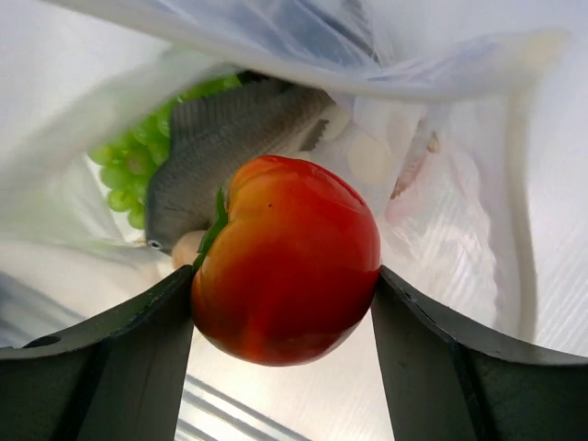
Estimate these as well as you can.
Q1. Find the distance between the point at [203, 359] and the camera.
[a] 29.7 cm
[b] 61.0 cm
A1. [a] 29.7 cm

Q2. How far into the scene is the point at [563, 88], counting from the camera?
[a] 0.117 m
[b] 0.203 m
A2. [b] 0.203 m

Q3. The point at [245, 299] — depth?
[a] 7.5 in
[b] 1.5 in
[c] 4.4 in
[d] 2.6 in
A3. [c] 4.4 in

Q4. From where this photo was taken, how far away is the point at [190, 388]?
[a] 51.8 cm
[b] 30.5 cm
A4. [b] 30.5 cm

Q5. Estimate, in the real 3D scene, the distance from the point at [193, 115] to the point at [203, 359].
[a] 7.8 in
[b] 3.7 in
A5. [a] 7.8 in

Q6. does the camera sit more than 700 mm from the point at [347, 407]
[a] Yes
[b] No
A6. [b] No

